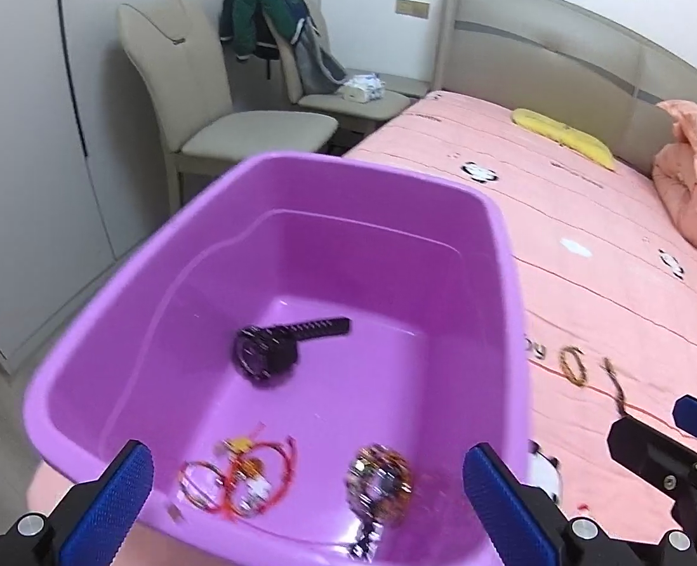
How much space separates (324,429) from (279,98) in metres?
1.790

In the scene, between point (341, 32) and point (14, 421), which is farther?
point (341, 32)

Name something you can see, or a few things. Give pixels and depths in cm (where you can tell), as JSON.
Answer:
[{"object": "purple plastic tub", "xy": [435, 216], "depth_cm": 39.1}, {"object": "green jacket", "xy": [256, 19], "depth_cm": 114.4}, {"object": "dark cord bracelet", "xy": [614, 384]}, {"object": "multicoloured beaded bracelet", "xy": [380, 475]}, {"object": "black watch", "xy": [273, 343], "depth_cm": 36.4}, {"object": "braided orange bracelet", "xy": [574, 365]}]

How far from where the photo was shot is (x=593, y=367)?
461mm

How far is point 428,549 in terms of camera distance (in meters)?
0.189

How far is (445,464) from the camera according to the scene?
0.810ft

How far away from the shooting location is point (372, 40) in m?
1.815

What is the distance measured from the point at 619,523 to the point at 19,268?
1347 mm

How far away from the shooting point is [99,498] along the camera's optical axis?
65 mm

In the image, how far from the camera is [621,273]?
67.6 cm

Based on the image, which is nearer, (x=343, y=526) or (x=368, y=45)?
(x=343, y=526)

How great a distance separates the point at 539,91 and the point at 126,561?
1.951 meters

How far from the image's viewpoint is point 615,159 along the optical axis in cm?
142.6

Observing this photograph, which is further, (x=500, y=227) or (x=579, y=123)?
(x=579, y=123)

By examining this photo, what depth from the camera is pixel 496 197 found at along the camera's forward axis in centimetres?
81.0

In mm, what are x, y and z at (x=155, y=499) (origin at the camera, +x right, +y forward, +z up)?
(-74, 120, -82)

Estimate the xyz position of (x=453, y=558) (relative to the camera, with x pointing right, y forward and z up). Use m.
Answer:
(0.051, 0.137, -0.119)

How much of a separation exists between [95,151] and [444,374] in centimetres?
112.1
